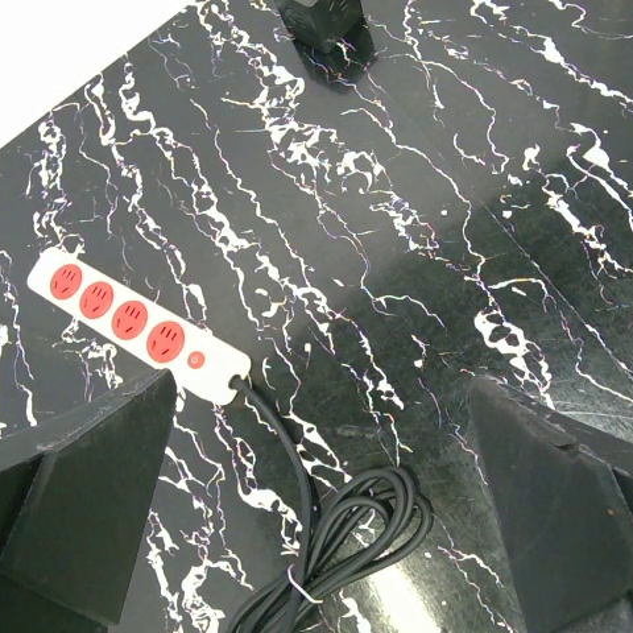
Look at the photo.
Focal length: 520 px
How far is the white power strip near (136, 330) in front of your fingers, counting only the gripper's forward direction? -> 7.6 inches from the fingertips.
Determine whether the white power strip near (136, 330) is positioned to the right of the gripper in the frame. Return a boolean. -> False
